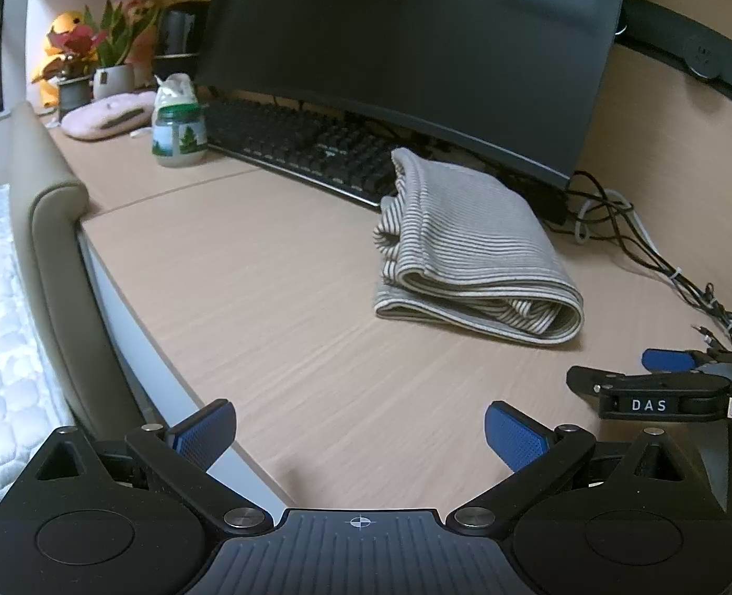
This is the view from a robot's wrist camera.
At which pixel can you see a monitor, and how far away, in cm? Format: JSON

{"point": [410, 53], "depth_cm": 40.4}

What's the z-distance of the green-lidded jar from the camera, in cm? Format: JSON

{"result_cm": 46.2}

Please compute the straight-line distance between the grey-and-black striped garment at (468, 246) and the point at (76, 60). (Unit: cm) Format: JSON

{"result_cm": 106.1}

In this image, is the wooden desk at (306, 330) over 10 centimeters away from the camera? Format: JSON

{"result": true}

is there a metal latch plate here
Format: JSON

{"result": false}

